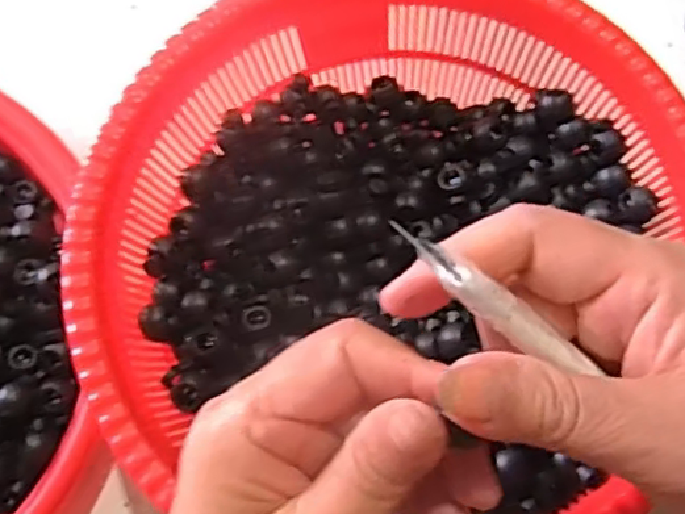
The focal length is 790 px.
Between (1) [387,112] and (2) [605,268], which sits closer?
(2) [605,268]

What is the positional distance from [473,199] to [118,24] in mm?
206

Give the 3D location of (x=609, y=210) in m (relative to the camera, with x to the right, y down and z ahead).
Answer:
(0.108, -0.018, 0.308)

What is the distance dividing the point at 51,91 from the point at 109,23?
0.151 ft

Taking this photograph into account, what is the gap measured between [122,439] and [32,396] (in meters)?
0.09

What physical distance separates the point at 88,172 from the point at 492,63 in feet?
0.56

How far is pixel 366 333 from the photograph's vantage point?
0.666 feet

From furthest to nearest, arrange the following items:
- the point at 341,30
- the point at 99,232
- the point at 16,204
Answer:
the point at 16,204 > the point at 341,30 > the point at 99,232

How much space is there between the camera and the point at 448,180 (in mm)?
331

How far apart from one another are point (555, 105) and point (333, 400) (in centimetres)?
18.1

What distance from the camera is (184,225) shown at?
32.6cm

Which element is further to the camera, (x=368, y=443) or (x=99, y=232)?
(x=99, y=232)

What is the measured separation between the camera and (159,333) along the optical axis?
303mm

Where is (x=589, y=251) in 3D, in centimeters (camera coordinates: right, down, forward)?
(6.2, -0.1, 19.2)

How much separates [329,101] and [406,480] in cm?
20.1

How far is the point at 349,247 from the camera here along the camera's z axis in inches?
13.28

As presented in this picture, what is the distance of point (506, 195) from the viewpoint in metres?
0.33

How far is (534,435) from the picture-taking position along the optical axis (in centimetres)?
17.2

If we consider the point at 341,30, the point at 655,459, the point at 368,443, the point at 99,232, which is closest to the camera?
the point at 655,459

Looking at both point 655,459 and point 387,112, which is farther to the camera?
point 387,112

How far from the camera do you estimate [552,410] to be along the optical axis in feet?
0.56

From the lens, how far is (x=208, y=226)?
33.1 cm

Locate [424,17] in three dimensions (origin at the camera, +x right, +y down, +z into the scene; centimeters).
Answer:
(3.5, -10.1, 33.5)
